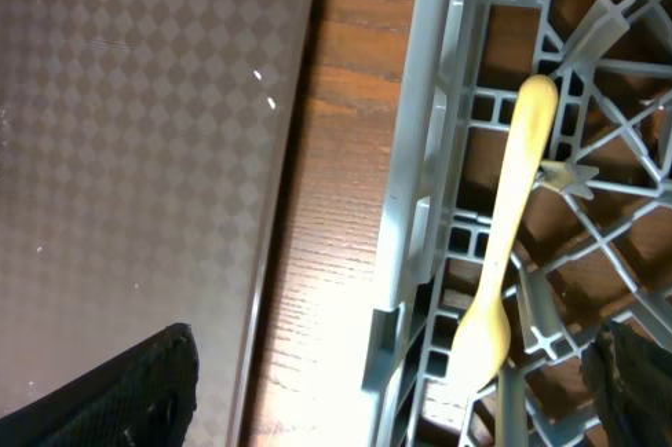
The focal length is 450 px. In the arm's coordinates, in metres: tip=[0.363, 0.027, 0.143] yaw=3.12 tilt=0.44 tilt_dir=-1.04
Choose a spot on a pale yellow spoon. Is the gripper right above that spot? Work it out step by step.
Pale yellow spoon: at (479, 348)
Where the gripper would land: (448, 253)
Gap right in the picture ≈ 0.016 m
Gap up in the picture ≈ -0.043 m
Picture right, in the arm's axes = (cos(yaw), sin(yaw)) = (cos(3.12), sin(3.12)) = (-1.000, 0.022)
Picture up, in the arm's axes = (-sin(yaw), cos(yaw)) = (-0.022, -1.000)
Move = gap right × picture right + gap up × picture up = 0.016 × (-1.000, 0.022) + (-0.043) × (-0.022, -1.000) = (-0.015, 0.043) m
Target = tip + move = (0.363, 0.027) + (-0.015, 0.043) = (0.348, 0.070) m
Distance to move = √((-0.015)² + 0.043²) = 0.046 m
Lined up (within 0.02 m)? 0.046 ≥ 0.02, so no
